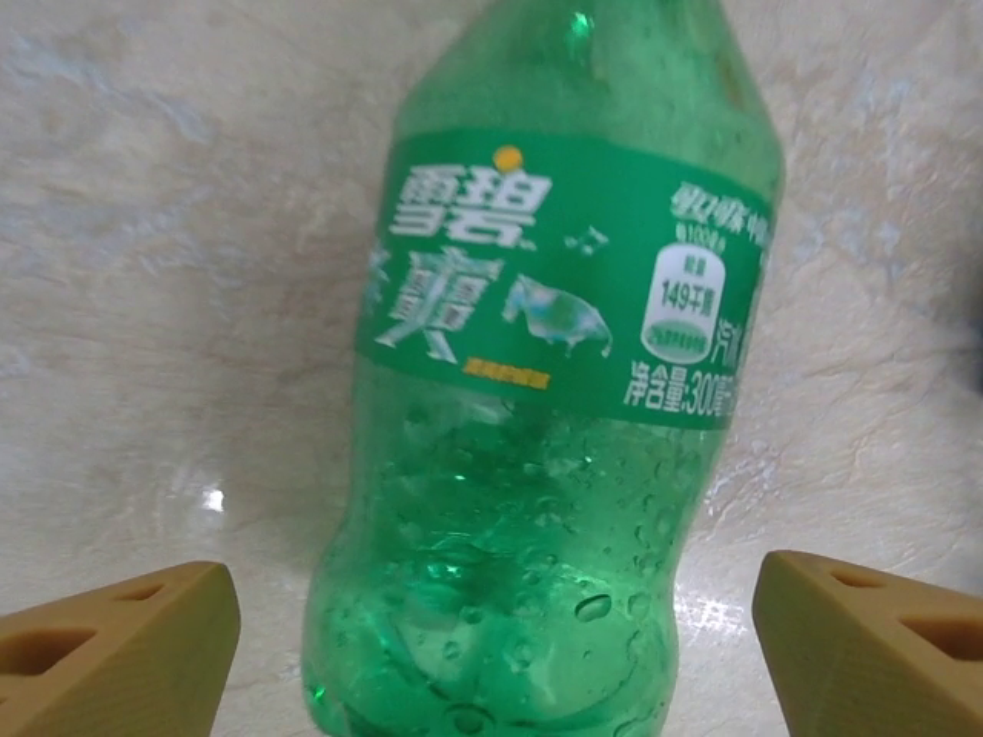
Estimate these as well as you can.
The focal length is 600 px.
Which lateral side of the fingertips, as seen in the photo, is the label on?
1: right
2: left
1
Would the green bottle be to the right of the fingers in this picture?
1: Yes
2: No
1
